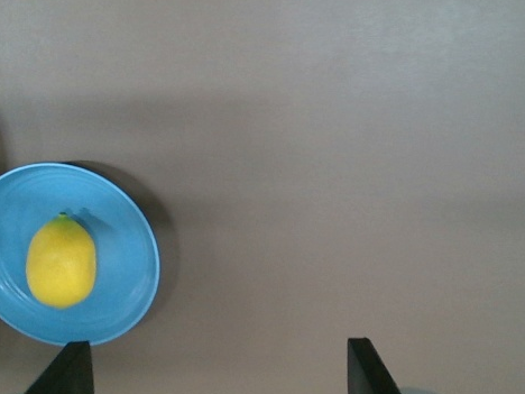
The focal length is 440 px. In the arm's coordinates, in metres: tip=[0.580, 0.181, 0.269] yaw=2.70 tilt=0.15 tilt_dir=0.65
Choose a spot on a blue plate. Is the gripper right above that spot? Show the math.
Blue plate: pixel (118, 236)
Going straight down, the gripper lands at: (254, 179)
Error right in the image ≈ -0.136 m
Error up in the image ≈ -0.054 m
Image right, in the arm's axes = (cos(yaw), sin(yaw)) = (cos(2.70), sin(2.70)) = (-0.904, 0.427)
Image up, in the arm's axes = (-sin(yaw), cos(yaw)) = (-0.427, -0.904)
Move = error right · image right + error up · image up = -0.136 · (-0.904, 0.427) + (-0.054) · (-0.427, -0.904) = (0.146, -0.009) m
Goal = tip + move = (0.580, 0.181) + (0.146, -0.009) = (0.726, 0.172) m
Length of the move = √(0.146² + (-0.009)²) = 0.146 m
Lined up (within 0.02 m)? 0.146 ≥ 0.02, so no
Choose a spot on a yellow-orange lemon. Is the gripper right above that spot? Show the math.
Yellow-orange lemon: pixel (62, 263)
Going straight down, the gripper lands at: (254, 179)
Error right in the image ≈ -0.172 m
Error up in the image ≈ -0.062 m
Image right, in the arm's axes = (cos(yaw), sin(yaw)) = (cos(2.70), sin(2.70)) = (-0.904, 0.427)
Image up, in the arm's axes = (-sin(yaw), cos(yaw)) = (-0.427, -0.904)
Move = error right · image right + error up · image up = -0.172 · (-0.904, 0.427) + (-0.062) · (-0.427, -0.904) = (0.182, -0.017) m
Goal = tip + move = (0.580, 0.181) + (0.182, -0.017) = (0.762, 0.164) m
Length of the move = √(0.182² + (-0.017)²) = 0.183 m
Lined up (within 0.02 m)? 0.183 ≥ 0.02, so no
